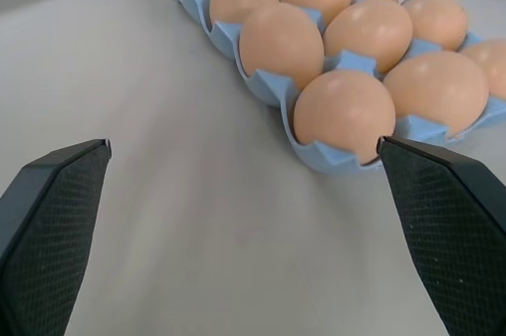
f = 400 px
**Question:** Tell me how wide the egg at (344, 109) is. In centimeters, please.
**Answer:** Approx. 4 cm

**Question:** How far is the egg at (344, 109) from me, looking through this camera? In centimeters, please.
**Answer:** Approx. 16 cm

